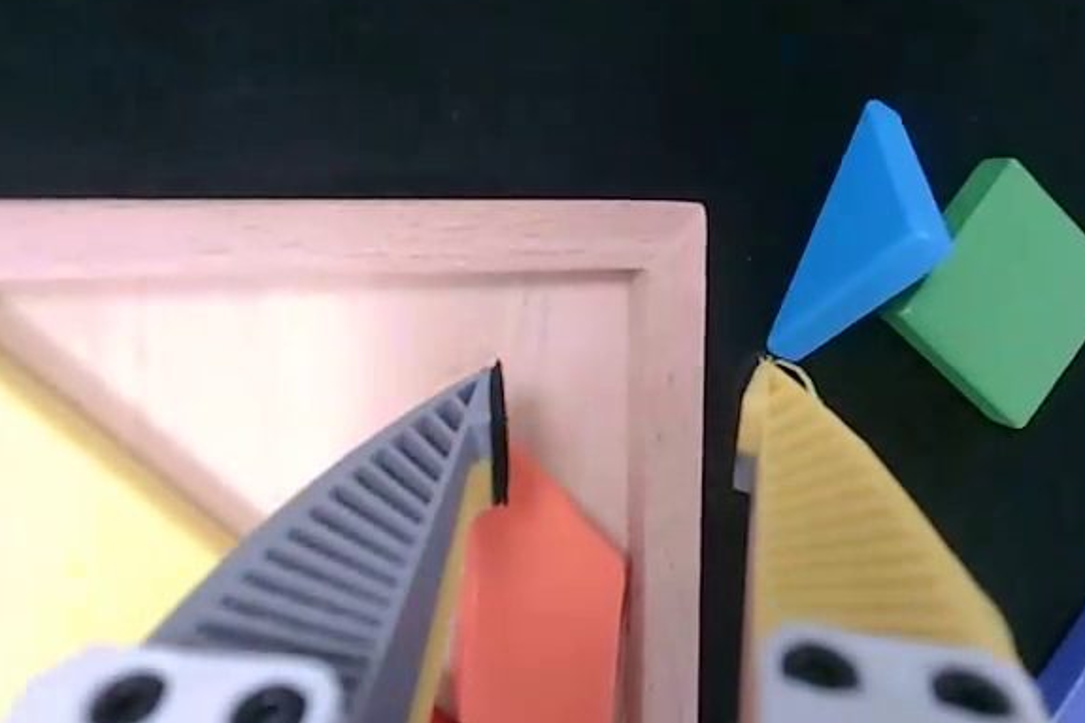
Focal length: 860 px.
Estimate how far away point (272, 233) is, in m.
0.124
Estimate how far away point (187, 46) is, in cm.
11.9
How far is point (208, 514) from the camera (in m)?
0.128
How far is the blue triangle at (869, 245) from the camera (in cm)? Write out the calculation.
True size ~ 2.0 cm
Opposite edges: (816, 223), (929, 271)
Apparent size = sqrt((929 - 816)**2 + (271 - 223)**2) = 123 px
Depth = focal length * true size / apparent size = 860 * 2.0 / 123 = 14.0 cm
